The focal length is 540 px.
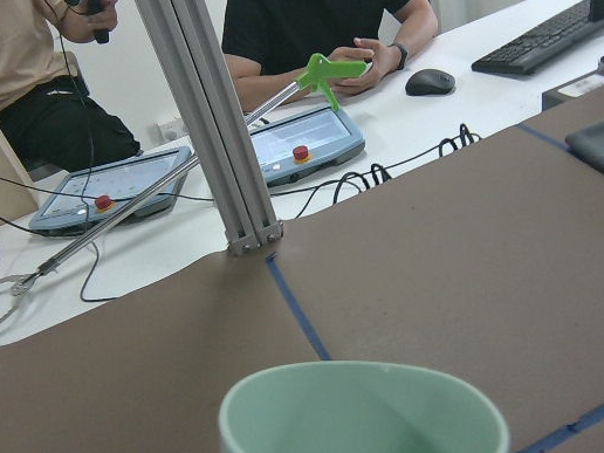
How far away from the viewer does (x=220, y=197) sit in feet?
2.047

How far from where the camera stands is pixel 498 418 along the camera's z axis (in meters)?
0.137

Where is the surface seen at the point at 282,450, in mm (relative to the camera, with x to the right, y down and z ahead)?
(-6, 68, 165)

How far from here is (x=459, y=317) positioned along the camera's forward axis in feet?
1.652

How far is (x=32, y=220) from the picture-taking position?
1.096 metres

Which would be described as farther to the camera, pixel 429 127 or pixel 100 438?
pixel 429 127

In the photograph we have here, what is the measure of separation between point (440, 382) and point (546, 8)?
4.823 ft

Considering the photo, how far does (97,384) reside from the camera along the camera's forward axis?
0.551m

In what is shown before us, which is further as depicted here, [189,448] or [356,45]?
[356,45]

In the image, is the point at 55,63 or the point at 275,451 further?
the point at 55,63

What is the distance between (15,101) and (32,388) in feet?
3.700

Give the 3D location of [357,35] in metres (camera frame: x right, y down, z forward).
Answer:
(0.142, -0.486, 1.394)

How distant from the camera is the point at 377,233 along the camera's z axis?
63.9cm

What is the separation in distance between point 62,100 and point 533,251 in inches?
51.38

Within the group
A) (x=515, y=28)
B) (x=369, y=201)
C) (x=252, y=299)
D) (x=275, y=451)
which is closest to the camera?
(x=275, y=451)

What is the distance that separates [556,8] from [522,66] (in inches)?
15.40

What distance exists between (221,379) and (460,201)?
0.346m

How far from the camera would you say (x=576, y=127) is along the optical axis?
71.8 cm

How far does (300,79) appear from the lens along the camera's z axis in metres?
1.048

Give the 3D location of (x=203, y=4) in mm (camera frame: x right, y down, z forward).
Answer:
(-95, -214, 529)

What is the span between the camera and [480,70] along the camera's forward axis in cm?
117.7

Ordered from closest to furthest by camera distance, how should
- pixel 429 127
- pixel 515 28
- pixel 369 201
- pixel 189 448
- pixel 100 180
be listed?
pixel 189 448 → pixel 369 201 → pixel 429 127 → pixel 100 180 → pixel 515 28

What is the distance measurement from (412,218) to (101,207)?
0.637m
